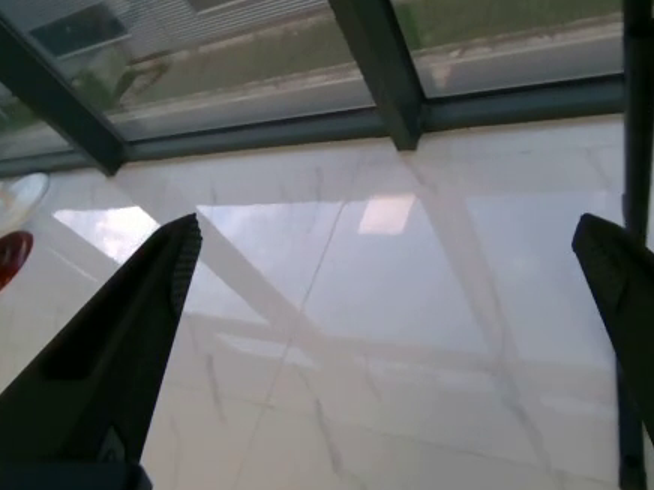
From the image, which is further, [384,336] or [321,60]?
[321,60]

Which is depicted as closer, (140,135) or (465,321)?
(465,321)

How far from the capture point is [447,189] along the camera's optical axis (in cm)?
138.8

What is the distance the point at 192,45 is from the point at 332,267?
1.009m

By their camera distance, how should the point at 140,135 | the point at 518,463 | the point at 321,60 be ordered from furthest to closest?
the point at 140,135 > the point at 321,60 > the point at 518,463

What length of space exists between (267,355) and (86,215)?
1414 mm

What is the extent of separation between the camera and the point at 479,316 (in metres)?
1.144

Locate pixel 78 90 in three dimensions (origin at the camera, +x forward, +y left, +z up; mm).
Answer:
(2268, 1144, 713)

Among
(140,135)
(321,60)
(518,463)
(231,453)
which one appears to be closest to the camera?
(518,463)

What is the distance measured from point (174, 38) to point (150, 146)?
0.655 m

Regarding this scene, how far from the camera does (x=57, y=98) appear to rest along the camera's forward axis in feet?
7.277

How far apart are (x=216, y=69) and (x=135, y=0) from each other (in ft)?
1.128

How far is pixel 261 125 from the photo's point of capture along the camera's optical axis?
1.954 meters

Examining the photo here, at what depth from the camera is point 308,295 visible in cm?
141.4

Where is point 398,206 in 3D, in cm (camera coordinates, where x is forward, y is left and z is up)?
(144.0, -21.1, 11.4)

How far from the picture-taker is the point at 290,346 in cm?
134.6

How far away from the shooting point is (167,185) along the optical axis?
208.7 centimetres

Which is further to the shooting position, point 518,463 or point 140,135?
point 140,135

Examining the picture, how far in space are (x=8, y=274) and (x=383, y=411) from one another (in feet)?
6.965

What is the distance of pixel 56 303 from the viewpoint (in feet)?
6.757

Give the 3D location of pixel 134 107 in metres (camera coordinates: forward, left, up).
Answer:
(2.241, 0.879, 0.629)

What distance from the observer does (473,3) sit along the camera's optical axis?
128.8 centimetres

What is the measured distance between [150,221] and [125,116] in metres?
0.666
